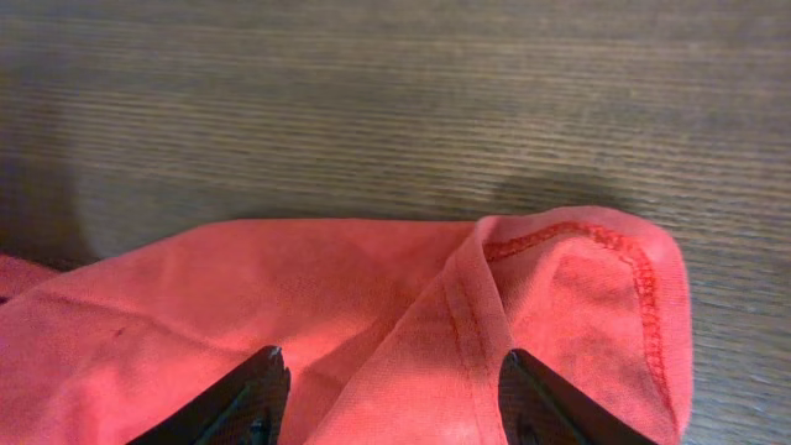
Along the approach axis only, how far from the fingertips to the cloth at (397, 303)? Reply in plain English.
Only counting the approach direction, the cloth at (397, 303) is forward of the fingertip plane by 33 mm.

